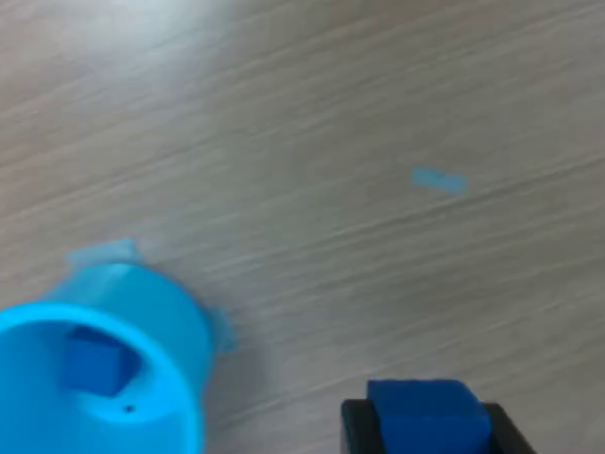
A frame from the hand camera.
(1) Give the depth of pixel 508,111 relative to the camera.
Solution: Pixel 508,111 is at a depth of 26.9 centimetres.
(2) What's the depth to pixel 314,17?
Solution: Relative to the camera, pixel 314,17 sits at a depth of 26.2 centimetres.
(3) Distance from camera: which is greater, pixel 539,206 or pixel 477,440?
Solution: Of the two, pixel 539,206 and pixel 477,440, the farther is pixel 539,206.
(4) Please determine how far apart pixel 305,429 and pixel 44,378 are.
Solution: The distance of pixel 305,429 from pixel 44,378 is about 12.8 centimetres.
